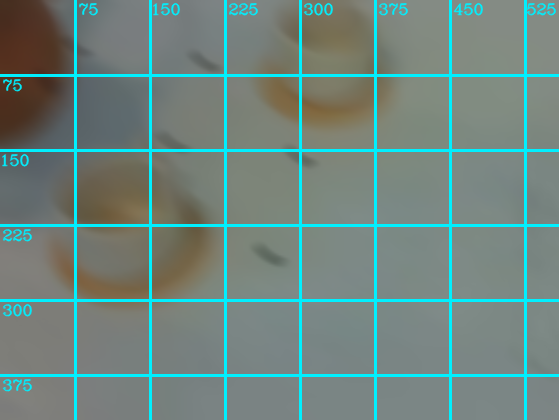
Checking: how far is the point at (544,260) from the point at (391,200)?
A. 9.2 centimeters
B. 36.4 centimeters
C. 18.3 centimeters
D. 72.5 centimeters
A
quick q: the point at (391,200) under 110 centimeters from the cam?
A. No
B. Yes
B
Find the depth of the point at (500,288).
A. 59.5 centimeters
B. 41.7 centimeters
B
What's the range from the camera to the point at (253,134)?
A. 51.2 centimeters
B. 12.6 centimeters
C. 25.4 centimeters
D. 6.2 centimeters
A
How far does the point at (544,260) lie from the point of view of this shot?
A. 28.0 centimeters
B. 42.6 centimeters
B
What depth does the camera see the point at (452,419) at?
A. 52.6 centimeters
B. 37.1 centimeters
B
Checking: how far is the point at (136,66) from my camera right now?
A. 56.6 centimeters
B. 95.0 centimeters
A
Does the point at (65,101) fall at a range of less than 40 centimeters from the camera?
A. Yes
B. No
B
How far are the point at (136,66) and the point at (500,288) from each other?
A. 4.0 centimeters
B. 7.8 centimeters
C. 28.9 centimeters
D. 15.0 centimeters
C
